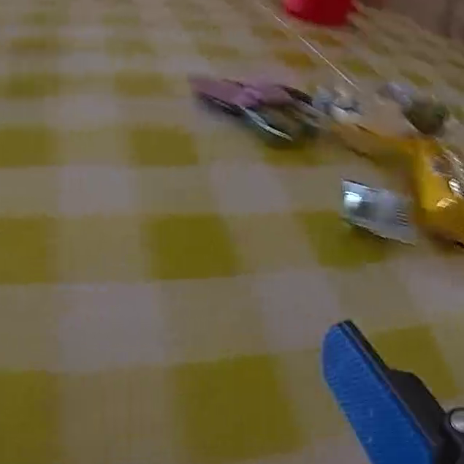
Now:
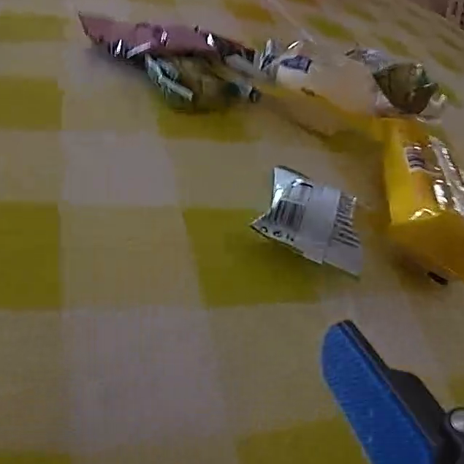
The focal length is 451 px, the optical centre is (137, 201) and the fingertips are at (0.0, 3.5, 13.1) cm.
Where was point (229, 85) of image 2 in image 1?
[305, 126]
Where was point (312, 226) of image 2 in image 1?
[377, 213]
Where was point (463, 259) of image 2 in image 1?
out of view
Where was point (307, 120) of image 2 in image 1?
[356, 144]
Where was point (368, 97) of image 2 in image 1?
[399, 125]
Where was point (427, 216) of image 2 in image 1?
[448, 203]
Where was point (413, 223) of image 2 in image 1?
[438, 208]
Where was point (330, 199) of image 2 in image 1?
[389, 197]
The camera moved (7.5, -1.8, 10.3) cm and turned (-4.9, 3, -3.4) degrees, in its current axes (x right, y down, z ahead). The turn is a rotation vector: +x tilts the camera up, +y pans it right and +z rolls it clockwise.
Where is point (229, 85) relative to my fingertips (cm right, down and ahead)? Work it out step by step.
Same point in image 1: (305, 126)
Lens distortion: too large to triangulate
Depth ~ 27.6 cm
Right of the camera ~ 5.8 cm
Down from the camera ~ -7.4 cm
From the fingertips = (right, down, depth) - fingertips = (5.8, -7.4, 27.6) - (0.0, 3.5, 13.1) = (5.8, -10.9, 14.5) cm
Would the fingertips close on that exact spot? no
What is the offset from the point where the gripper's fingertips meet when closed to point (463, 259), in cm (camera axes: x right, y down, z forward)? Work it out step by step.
Same point in image 1: out of view, so can't triangulate
Depth ~ 18.9 cm
Right of the camera ~ 17.0 cm
Down from the camera ~ 3.0 cm
From the fingertips = (right, down, depth) - fingertips = (17.0, 3.0, 18.9) - (0.0, 3.5, 13.1) = (17.0, -0.5, 5.8) cm
Would the fingertips close on that exact spot? no
